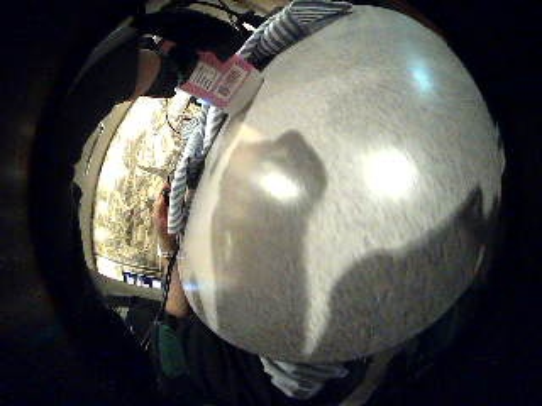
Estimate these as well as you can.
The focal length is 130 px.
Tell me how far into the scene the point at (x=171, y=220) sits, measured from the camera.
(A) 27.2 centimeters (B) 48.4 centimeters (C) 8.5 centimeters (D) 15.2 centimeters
D
